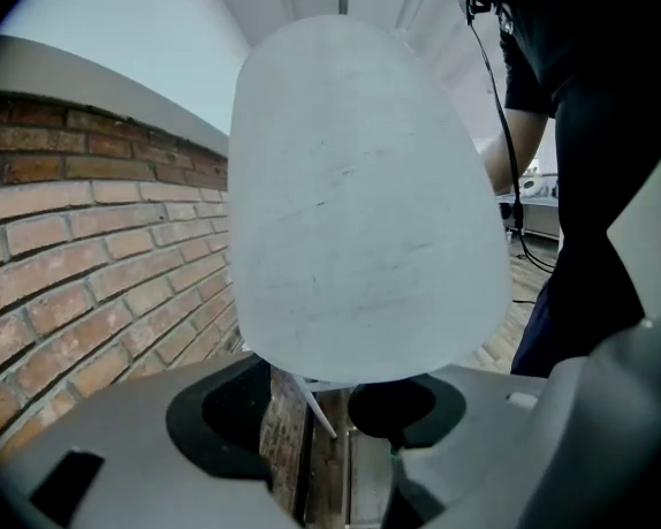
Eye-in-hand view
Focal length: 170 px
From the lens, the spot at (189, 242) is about 41 centimetres away.
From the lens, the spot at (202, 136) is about 40 centimetres away.
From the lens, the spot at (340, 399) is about 96 centimetres away.
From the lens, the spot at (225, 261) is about 56 centimetres away.
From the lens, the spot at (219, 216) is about 58 centimetres away.
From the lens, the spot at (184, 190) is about 41 centimetres away.
